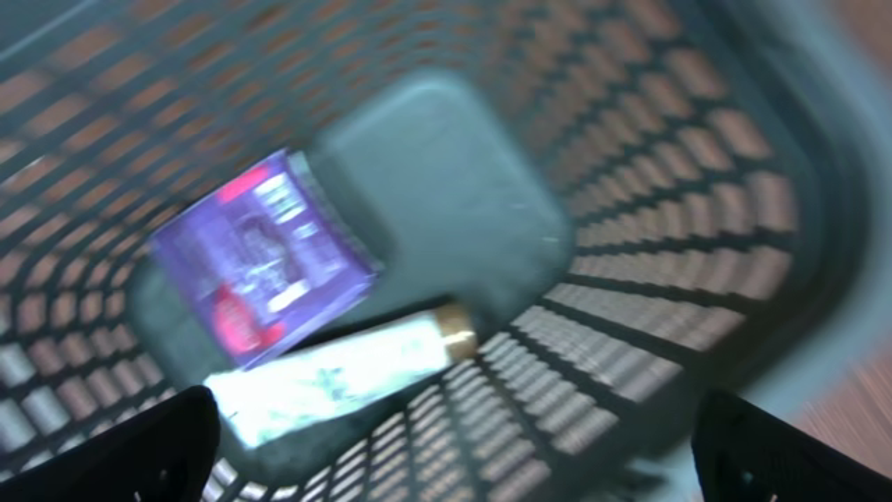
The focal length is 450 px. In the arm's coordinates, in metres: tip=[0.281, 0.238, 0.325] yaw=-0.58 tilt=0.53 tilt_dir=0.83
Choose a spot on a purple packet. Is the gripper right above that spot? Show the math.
Purple packet: at (255, 255)
Going straight down, the gripper lands at: (415, 316)
Error right in the picture ≈ -0.121 m
Error up in the picture ≈ 0.048 m
Picture right, in the arm's axes = (cos(yaw), sin(yaw)) = (cos(-0.58), sin(-0.58)) = (0.836, -0.548)
Picture up, in the arm's axes = (-sin(yaw), cos(yaw)) = (0.548, 0.836)
Move = error right · picture right + error up · picture up = -0.121 · (0.836, -0.548) + 0.048 · (0.548, 0.836) = (-0.075, 0.106) m
Target = tip + move = (0.281, 0.238) + (-0.075, 0.106) = (0.206, 0.344) m
Distance to move = √((-0.075)² + 0.106²) = 0.130 m
Lined up (within 0.02 m)? 0.130 ≥ 0.02, so no
